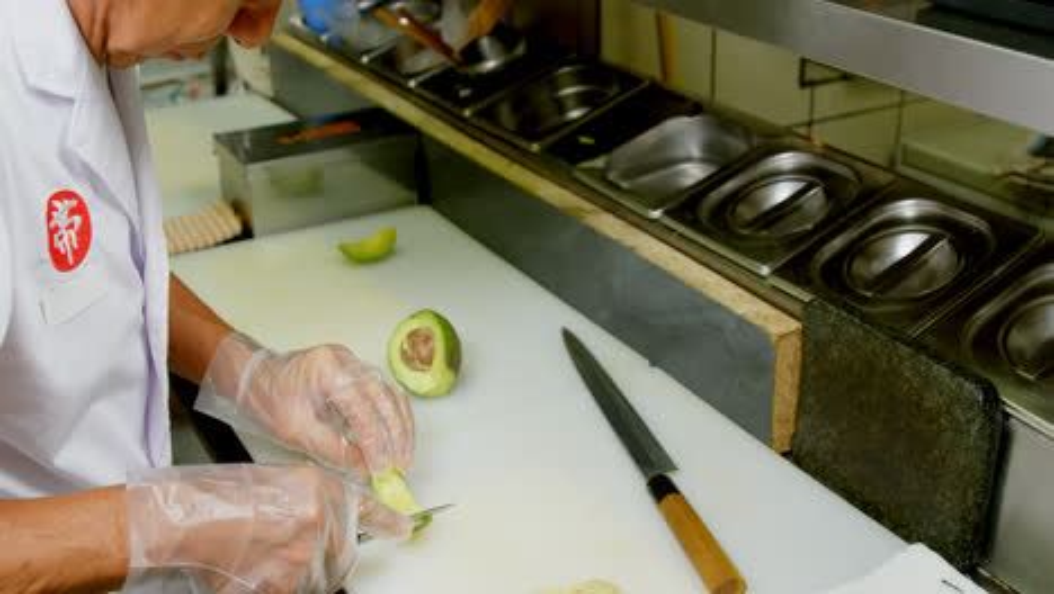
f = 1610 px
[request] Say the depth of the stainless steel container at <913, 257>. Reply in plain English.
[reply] Approximately 1.29 m.
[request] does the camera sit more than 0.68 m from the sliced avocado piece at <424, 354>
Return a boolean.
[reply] True
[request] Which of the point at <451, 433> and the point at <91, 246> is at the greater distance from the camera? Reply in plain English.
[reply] It's the point at <451, 433>.
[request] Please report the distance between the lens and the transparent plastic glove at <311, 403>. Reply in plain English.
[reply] Roughly 1.29 m from the viewpoint.
